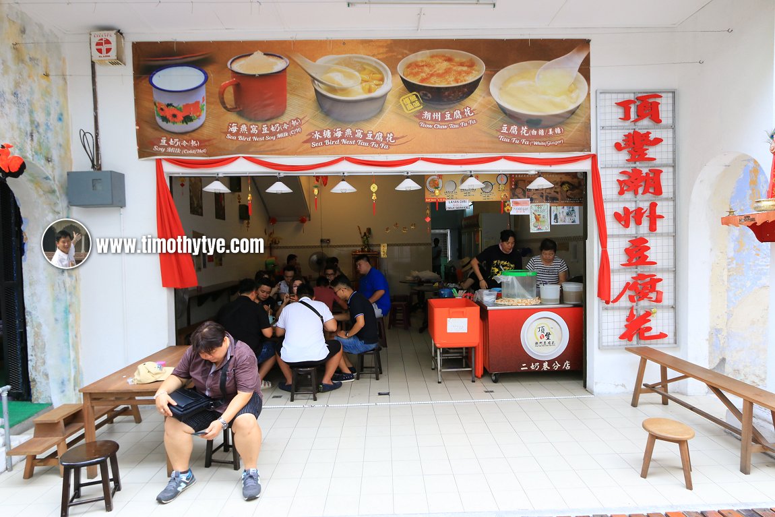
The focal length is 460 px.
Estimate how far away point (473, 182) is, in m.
5.031
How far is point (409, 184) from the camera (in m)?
5.055
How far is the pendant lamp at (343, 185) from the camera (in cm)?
519.9
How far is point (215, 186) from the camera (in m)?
5.094
